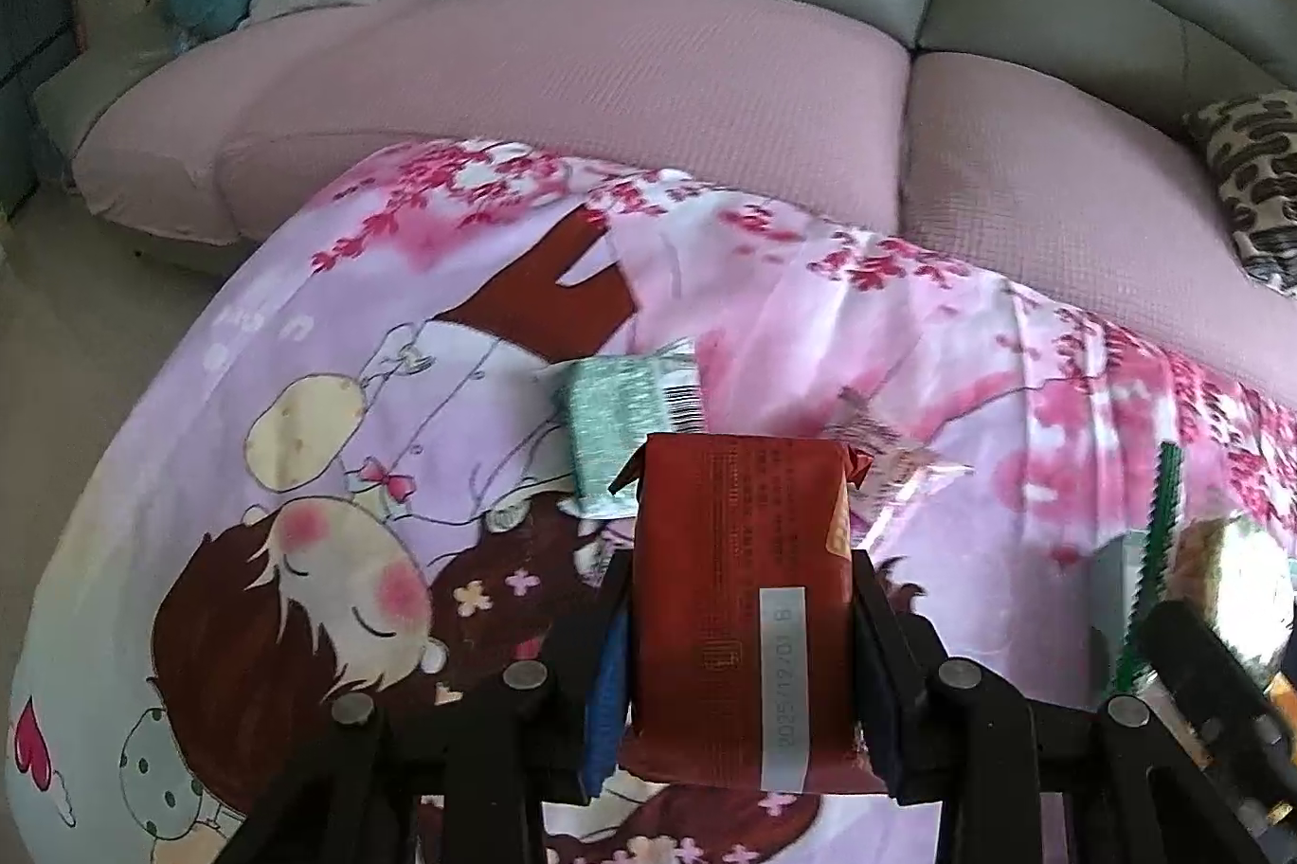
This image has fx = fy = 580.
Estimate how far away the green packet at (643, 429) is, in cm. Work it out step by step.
Physical span ≈ 5.0 cm
Edge pixels: (572, 442), (703, 420)
Apparent span = √((703 − 572)² + (442 − 420)²) = 133 px
Depth = focal length × physical span / apparent span = 580 × 5.0 / 133 = 21.8 cm
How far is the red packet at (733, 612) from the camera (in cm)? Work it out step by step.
Physical span ≈ 3.8 cm
Edge pixels: (632, 612), (851, 612)
Apparent span = 851 − 632 = 219 px
Depth = focal length × physical span / apparent span = 580 × 3.8 / 219 = 10.1 cm
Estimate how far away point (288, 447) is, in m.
0.204
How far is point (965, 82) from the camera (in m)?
0.593
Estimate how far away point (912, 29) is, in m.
0.704
